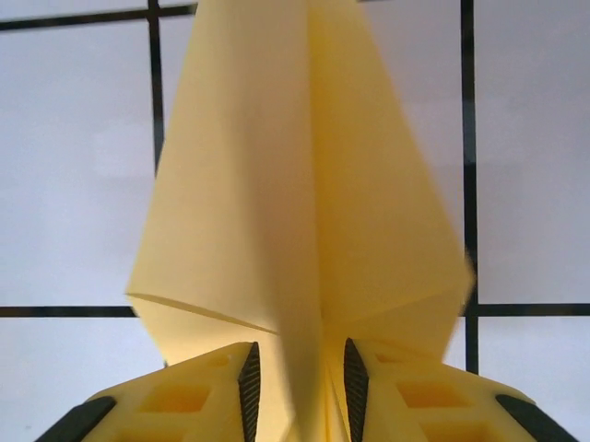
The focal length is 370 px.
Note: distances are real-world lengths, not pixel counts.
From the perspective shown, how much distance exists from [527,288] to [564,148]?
0.044 m

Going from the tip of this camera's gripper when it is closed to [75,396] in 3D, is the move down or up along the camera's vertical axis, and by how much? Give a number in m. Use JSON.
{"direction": "down", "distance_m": 0.027}

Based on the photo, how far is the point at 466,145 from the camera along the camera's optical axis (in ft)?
0.367

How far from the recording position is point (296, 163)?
114mm

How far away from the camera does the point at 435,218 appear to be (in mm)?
113

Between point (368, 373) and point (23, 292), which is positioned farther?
point (23, 292)

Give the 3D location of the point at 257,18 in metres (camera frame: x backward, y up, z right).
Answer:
(-0.113, 0.064, -0.012)

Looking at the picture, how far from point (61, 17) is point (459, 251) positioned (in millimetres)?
153

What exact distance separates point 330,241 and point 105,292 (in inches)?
3.14

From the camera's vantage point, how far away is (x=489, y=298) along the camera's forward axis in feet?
0.373

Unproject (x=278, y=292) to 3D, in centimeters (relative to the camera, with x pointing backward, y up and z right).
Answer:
(-11.6, -2.2, -0.5)

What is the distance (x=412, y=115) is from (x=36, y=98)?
127 millimetres

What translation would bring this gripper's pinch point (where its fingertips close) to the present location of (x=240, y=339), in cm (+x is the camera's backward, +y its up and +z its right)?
(-2.5, -0.3, -2.0)

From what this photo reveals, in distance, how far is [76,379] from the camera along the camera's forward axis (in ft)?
0.421

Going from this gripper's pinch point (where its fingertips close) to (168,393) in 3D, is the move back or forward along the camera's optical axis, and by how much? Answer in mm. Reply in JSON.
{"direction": "back", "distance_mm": 23}

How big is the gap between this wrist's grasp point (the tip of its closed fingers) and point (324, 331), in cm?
2.5

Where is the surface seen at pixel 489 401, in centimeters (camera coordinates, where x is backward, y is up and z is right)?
(-6.1, -3.0, 3.3)

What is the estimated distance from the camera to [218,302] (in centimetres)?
11.8

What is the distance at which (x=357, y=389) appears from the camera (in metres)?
0.076

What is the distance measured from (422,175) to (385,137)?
0.016m

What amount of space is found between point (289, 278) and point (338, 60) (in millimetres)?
70

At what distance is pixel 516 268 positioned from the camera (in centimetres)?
11.2

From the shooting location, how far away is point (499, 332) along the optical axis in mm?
114

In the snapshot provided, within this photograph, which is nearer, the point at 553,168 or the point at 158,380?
the point at 158,380
